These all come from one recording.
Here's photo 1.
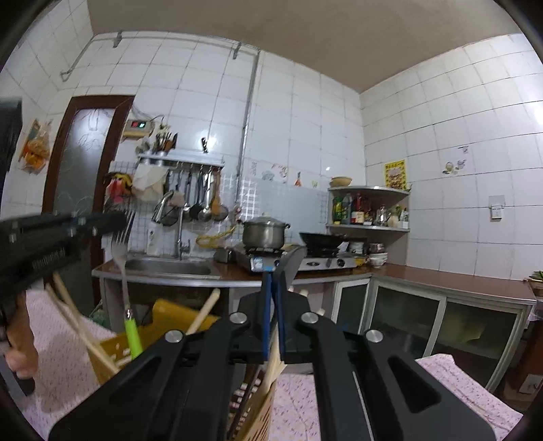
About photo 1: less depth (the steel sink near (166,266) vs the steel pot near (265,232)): the steel sink
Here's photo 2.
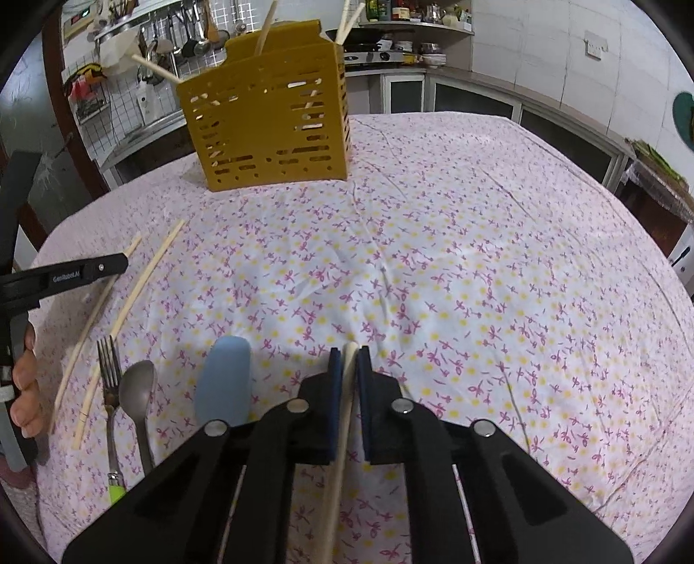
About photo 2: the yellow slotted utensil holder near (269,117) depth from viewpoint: 0.19 m
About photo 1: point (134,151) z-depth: 1.14 m
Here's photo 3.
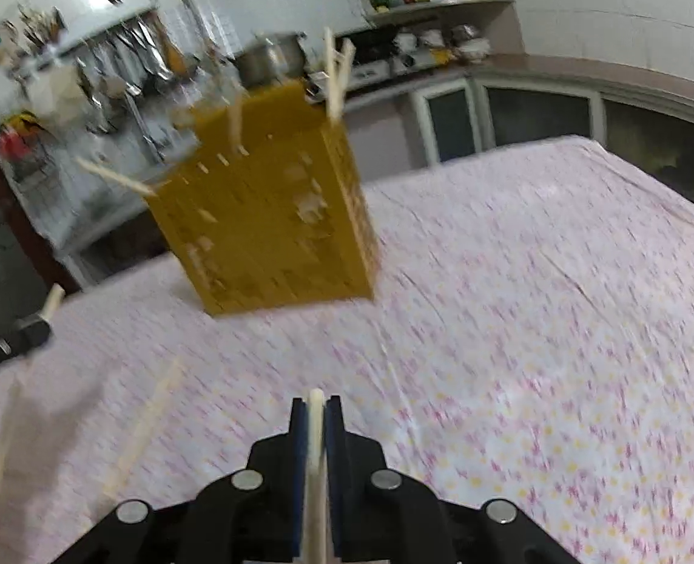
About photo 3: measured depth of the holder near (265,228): 0.26 m
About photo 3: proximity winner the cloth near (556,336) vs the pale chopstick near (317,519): the pale chopstick
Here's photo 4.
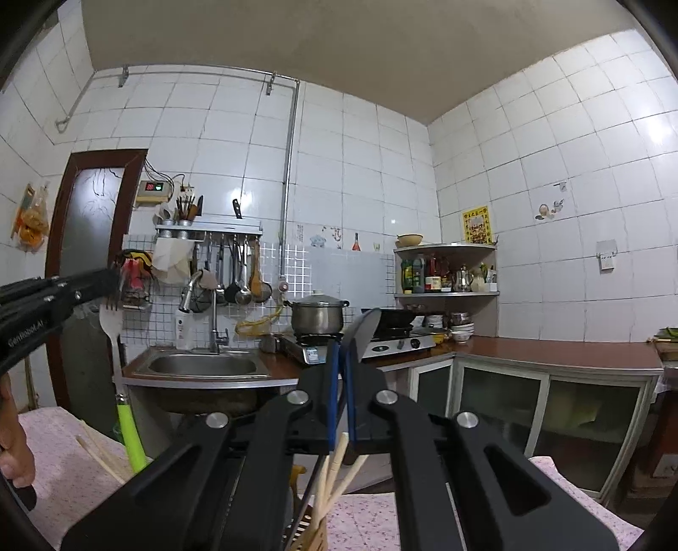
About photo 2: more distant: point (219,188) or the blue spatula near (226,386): point (219,188)
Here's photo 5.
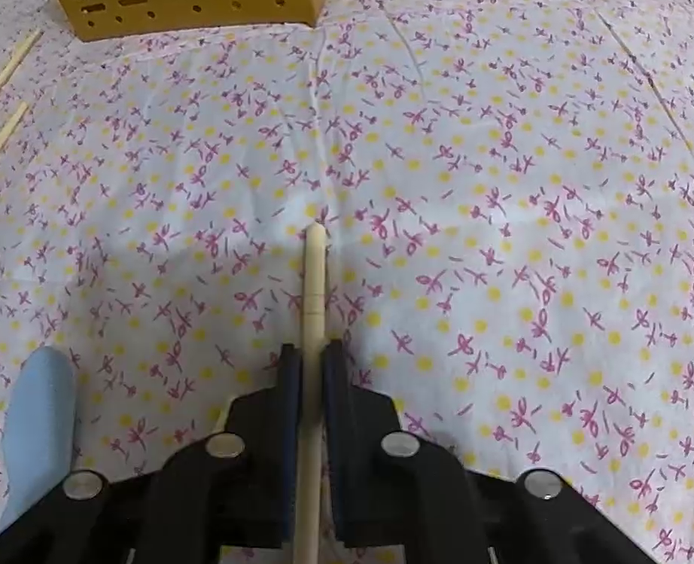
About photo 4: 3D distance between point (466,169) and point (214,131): 1.89 m
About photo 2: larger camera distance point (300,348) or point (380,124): point (380,124)
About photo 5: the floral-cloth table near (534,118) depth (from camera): 0.15 m
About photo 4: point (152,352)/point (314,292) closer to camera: point (152,352)
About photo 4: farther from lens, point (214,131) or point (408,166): point (408,166)
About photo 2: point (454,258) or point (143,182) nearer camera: point (454,258)
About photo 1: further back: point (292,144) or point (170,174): point (292,144)
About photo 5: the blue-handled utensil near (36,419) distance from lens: 0.12 m
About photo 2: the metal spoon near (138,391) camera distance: 0.11 m
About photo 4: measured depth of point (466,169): 1.82 m
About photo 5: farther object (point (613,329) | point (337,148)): point (337,148)
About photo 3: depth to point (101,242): 0.91 m
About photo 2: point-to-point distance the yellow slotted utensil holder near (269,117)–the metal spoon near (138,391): 0.23 m
